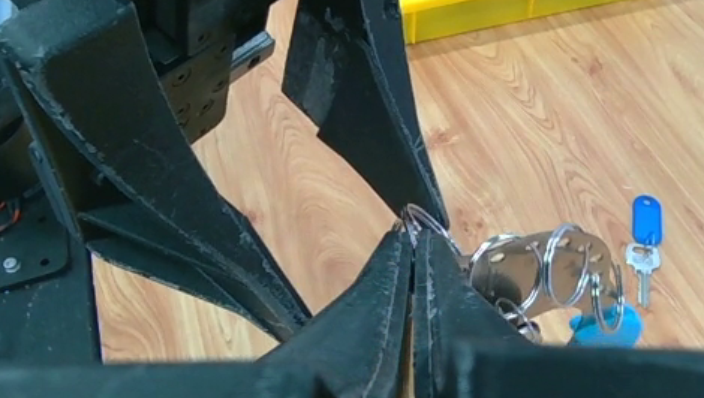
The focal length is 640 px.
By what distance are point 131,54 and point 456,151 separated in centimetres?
43.2

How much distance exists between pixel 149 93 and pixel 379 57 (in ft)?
0.221

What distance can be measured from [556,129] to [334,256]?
0.227 m

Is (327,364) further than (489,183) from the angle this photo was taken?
No

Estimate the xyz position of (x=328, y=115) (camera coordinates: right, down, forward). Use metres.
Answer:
(-0.007, -0.027, 0.212)

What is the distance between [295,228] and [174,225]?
0.348 meters

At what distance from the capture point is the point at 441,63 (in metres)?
0.602

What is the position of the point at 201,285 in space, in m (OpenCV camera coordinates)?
(-0.043, 0.025, 0.193)

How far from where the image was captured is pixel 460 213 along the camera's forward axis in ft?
1.634

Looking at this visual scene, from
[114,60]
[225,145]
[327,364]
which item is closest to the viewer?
[327,364]

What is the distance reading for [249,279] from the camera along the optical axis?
167 millimetres

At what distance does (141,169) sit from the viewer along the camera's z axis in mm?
142

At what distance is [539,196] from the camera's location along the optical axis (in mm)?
505

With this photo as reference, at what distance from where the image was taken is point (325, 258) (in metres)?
0.482

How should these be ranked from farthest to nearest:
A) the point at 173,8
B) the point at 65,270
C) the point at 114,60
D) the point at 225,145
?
the point at 225,145
the point at 65,270
the point at 173,8
the point at 114,60

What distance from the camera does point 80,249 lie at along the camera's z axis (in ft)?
1.618

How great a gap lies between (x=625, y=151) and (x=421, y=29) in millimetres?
218

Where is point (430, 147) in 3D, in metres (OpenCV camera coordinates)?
(0.068, -0.044, 0.541)

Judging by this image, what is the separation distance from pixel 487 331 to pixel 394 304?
0.018m

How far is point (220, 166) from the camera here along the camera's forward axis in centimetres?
53.9

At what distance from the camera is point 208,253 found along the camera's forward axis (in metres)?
0.159

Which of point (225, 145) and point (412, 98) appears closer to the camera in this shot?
point (412, 98)

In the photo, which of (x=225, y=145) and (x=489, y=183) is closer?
(x=489, y=183)
